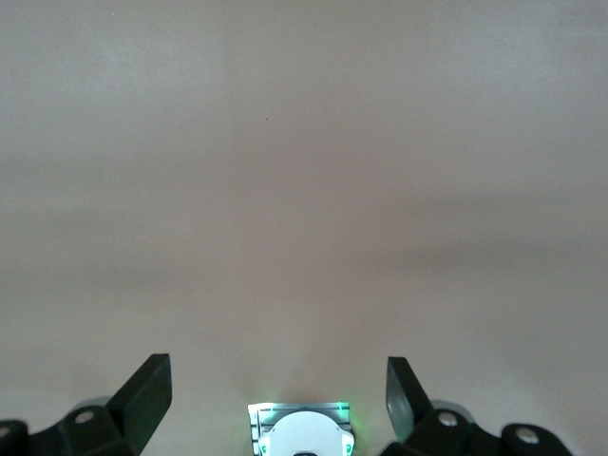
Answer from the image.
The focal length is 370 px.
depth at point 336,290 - 25.2 in.
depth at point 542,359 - 26.9 in.
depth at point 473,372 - 27.3 in.
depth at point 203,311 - 25.8 in.
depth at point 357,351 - 26.8 in.
